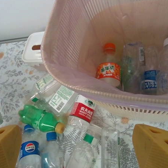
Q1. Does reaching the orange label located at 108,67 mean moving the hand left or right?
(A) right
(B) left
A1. A

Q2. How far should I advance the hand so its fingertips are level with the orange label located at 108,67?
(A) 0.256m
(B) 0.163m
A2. A

